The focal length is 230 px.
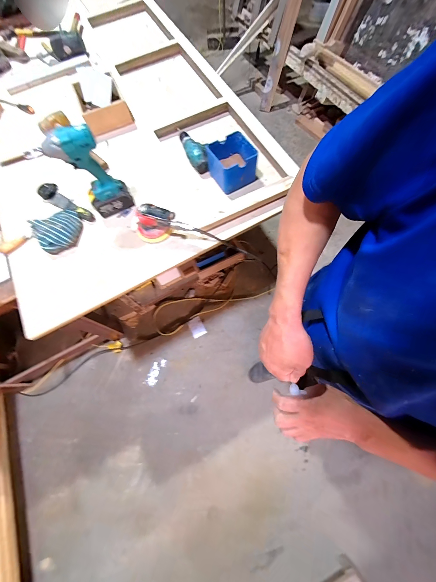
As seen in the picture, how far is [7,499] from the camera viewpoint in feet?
3.50

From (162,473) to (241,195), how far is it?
1306mm

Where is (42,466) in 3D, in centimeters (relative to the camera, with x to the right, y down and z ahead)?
(-88.5, 88.7, 117.6)

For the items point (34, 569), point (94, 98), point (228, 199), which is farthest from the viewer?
point (34, 569)

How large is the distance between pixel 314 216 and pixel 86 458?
4.943 ft

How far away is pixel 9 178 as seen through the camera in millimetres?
838

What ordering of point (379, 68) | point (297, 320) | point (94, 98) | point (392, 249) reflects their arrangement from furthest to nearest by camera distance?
point (379, 68)
point (94, 98)
point (297, 320)
point (392, 249)

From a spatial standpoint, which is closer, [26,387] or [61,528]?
[61,528]

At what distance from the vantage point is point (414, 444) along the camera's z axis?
1.039ft

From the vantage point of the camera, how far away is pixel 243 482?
109.9cm

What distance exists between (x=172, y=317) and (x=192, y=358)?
0.28m

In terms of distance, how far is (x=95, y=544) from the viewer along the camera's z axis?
3.347 ft

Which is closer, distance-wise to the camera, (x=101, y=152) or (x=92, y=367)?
(x=101, y=152)

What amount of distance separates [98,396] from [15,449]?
44.5 cm

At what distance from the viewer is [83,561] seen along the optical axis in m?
1.00

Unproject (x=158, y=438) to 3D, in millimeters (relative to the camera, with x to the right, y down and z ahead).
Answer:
(-305, 760, 1199)

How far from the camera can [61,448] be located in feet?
3.97

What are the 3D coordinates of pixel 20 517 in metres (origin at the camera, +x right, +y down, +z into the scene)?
(-0.919, 1.059, 1.089)

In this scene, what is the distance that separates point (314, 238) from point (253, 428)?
1141 millimetres

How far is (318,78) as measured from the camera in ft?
5.42

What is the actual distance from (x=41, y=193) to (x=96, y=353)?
917 millimetres

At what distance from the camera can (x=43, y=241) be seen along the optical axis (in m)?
0.71

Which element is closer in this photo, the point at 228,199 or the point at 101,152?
the point at 228,199
